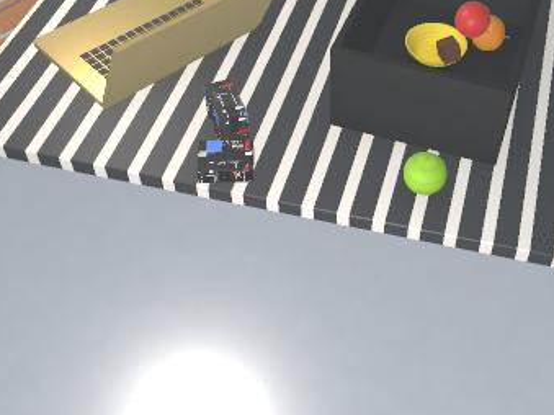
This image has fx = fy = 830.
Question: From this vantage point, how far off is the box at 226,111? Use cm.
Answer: 140cm.

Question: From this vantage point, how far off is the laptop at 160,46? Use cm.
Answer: 141cm.

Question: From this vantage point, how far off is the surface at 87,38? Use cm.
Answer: 162cm.

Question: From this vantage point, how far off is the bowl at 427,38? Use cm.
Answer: 159cm.

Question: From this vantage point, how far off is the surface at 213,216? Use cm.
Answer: 246cm.

